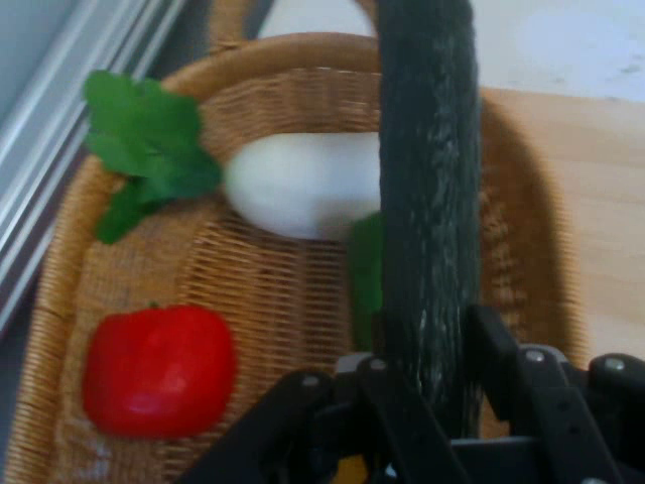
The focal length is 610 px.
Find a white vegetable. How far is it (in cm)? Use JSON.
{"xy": [296, 187], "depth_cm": 31.5}
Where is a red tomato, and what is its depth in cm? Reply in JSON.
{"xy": [157, 369], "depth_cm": 27.8}
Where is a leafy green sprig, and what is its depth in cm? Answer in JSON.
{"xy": [146, 150], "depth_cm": 33.5}
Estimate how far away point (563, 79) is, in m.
0.388
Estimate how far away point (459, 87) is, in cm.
17.6
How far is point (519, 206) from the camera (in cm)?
30.8
